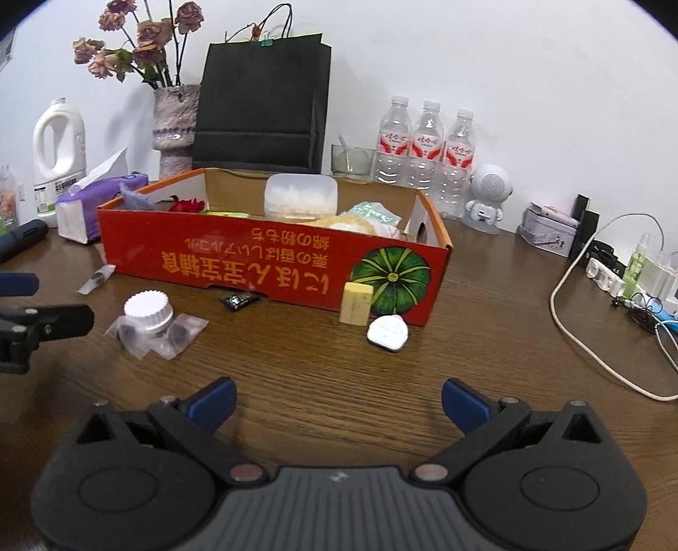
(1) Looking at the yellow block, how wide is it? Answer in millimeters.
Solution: 22mm.
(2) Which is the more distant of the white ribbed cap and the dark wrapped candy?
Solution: The dark wrapped candy.
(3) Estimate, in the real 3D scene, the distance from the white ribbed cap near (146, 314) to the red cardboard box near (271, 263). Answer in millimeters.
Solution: 104mm.
